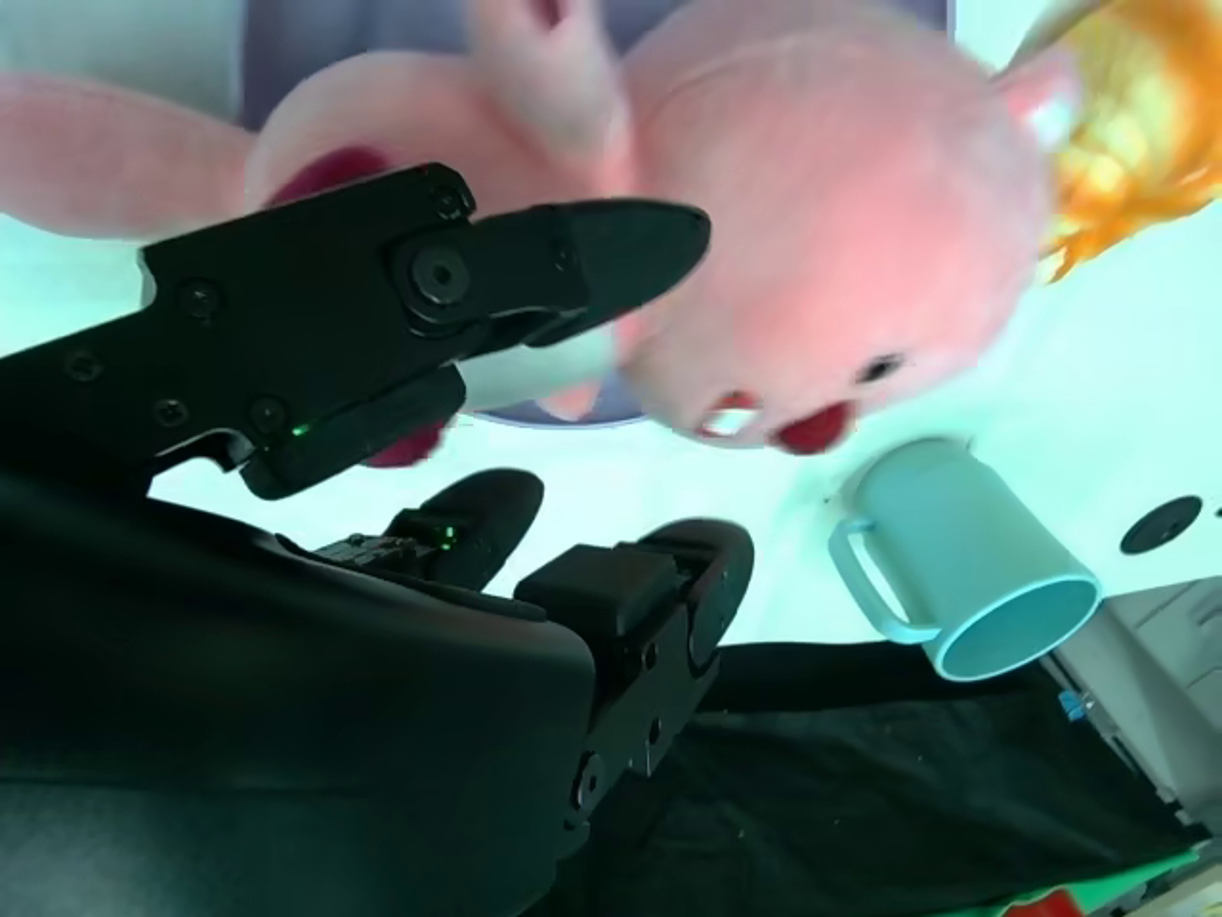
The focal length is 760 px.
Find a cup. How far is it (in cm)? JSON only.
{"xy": [990, 591], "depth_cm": 30.5}
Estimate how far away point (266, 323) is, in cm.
7.3
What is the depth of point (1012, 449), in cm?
39.5
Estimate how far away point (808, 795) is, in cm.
73.0
